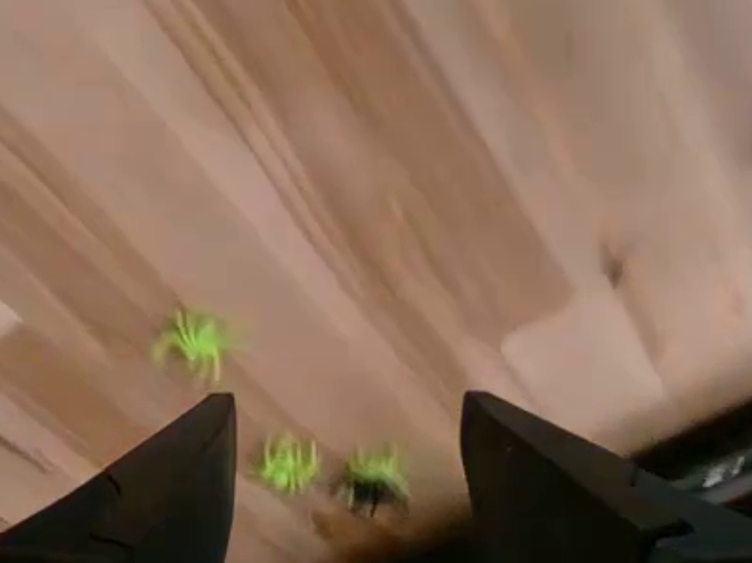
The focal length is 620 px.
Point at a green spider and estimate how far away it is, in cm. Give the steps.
Position in the image: (197, 337)
Edges: (166, 331), (223, 356)
Size in the image = sqrt((223 - 166)^2 + (356 - 331)^2) = 62 px
Physical size: about 2.3 cm
Distance = focal length * physical size / size in the image = 620 * 2.3 / 62 = 23.0 cm
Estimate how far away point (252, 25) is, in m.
0.173
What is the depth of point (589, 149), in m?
0.194
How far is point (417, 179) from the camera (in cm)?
19.8
